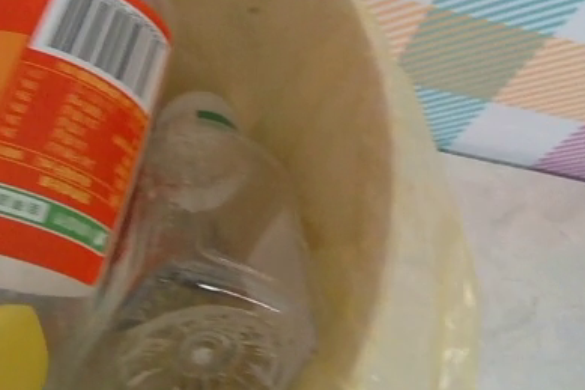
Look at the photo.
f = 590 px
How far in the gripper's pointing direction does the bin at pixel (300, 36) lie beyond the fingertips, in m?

0.134 metres.

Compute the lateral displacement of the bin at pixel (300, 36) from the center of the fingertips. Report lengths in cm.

1.3 centimetres left.

